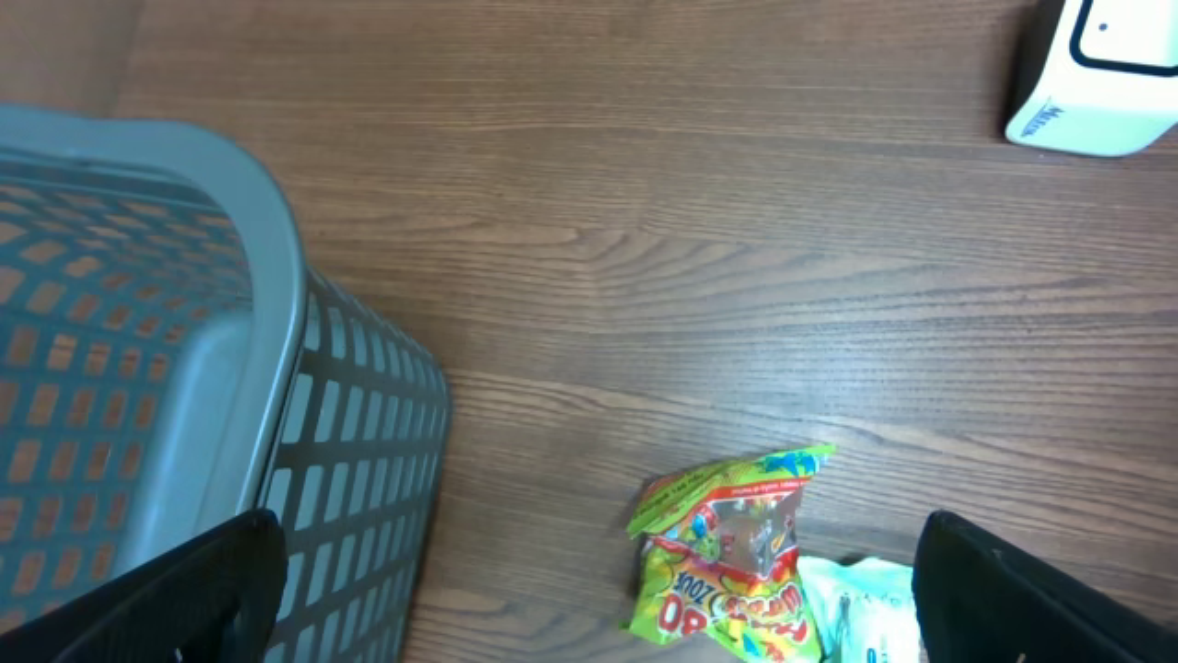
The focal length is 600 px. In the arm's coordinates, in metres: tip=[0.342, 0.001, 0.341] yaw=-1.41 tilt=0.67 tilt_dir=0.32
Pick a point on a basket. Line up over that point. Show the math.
Basket: at (277, 240)
Spot straight below the gripper: (648, 475)
Gap right in the image ≈ -0.111 m
Gap up in the image ≈ 0.081 m
Image right, in the arm's axes = (cos(yaw), sin(yaw)) = (cos(-1.41), sin(-1.41)) = (0.160, -0.987)
Image up, in the arm's axes = (-sin(yaw), cos(yaw)) = (0.987, 0.160)
Move = gap right × image right + gap up × image up = -0.111 × (0.160, -0.987) + 0.081 × (0.987, 0.160) = (0.062, 0.123) m
New position = tip + move = (0.342, 0.001) + (0.062, 0.123) = (0.404, 0.124) m
Distance to move = √(0.062² + 0.123²) = 0.138 m
Already lined up (within 0.02 m)? 0.138 ≥ 0.02, so no
